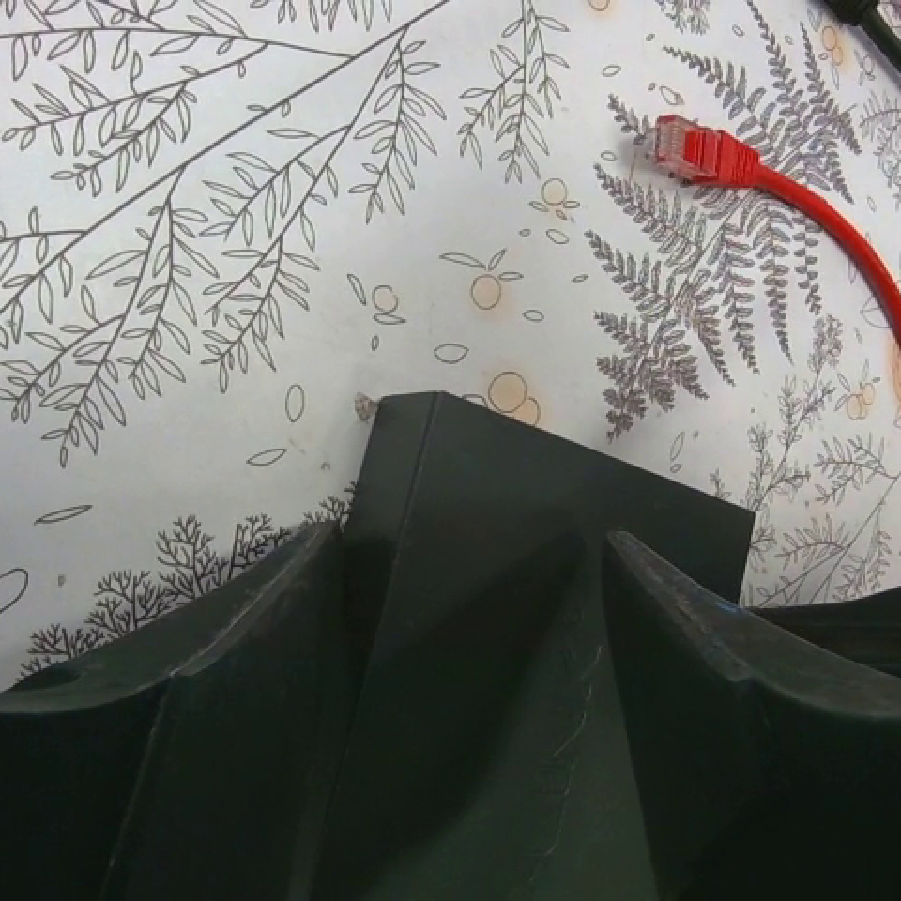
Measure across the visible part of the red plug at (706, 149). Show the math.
Physical size ≈ 1.5 cm
Edges: (696, 183), (713, 129)
Size in the image = sqrt((713 - 696)^2 + (183 - 129)^2) = 57 px
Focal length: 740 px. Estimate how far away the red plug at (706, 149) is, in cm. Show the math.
Depth = focal length * physical size / size in the image = 740 * 1.5 / 57 = 19.5 cm
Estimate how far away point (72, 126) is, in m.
0.126
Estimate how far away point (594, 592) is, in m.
0.159
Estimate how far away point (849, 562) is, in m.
0.259
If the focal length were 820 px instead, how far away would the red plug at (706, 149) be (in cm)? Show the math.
Depth = focal length * physical size / size in the image = 820 * 1.5 / 57 = 21.6 cm
